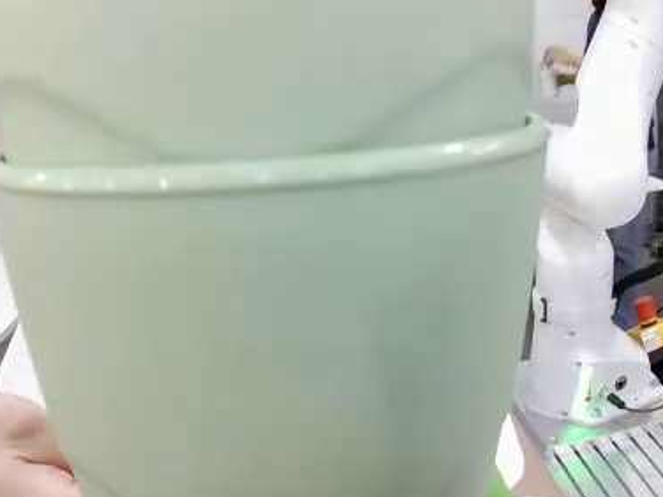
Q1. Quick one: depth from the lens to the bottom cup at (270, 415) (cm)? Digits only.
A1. 6.6

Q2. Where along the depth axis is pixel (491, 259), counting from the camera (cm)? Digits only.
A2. 7.0

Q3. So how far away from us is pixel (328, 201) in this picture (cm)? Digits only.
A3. 5.8

